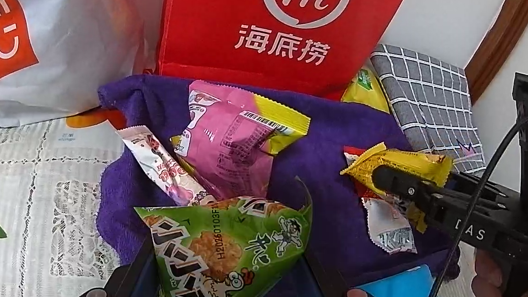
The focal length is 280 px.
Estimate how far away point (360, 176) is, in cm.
21.7
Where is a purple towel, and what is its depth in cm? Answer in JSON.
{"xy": [322, 145], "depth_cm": 30.4}
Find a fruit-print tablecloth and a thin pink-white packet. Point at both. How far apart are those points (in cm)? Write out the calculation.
Fruit-print tablecloth: at (2, 218), depth ≈ 16.8 cm
Thin pink-white packet: at (162, 167), depth ≈ 19.2 cm
Gap across the image ≈ 13.8 cm
Depth gap = 19.2 - 16.8 = 2.4 cm
Total distance = sqrt(gap across the image^2 + depth gap^2) = sqrt(13.8^2 + 2.4^2) = 14.0 cm
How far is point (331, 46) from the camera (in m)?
0.251
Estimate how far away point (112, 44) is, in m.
0.211
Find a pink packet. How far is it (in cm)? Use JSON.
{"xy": [231, 145], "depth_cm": 18.8}
